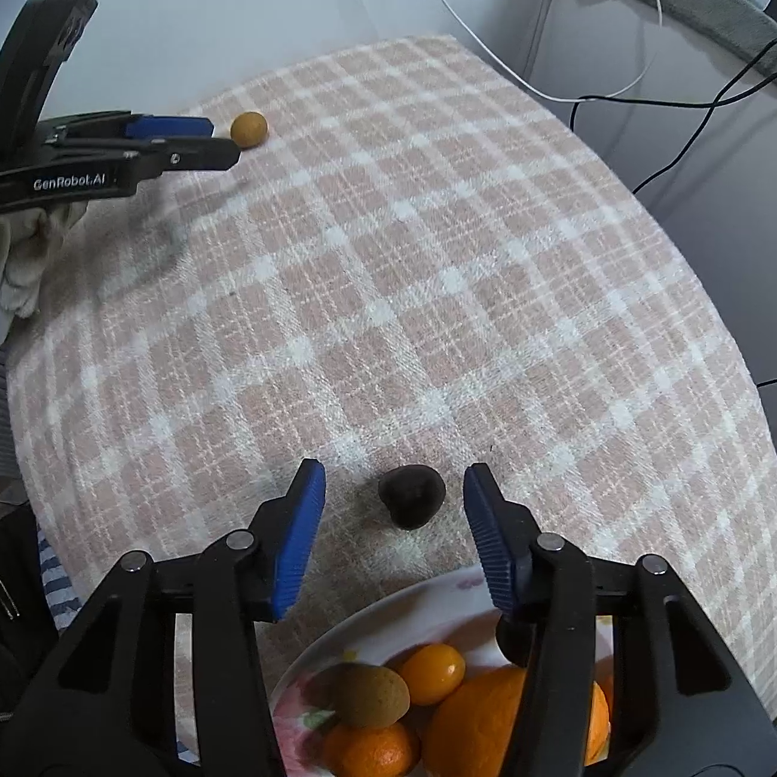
### What does the near-black fruit at (410, 495) measure across? (Unit: m) Tell me briefly.
I'd estimate 0.024 meters.

### i need the depth for the near-black fruit at (410, 495)
(Unit: m) Tell me briefly.
Approximately 0.128 meters.

### Of the cloth and the olive-brown fruit at (373, 695), which sits deeper in the scene? Tell me briefly.
The cloth, it's more distant.

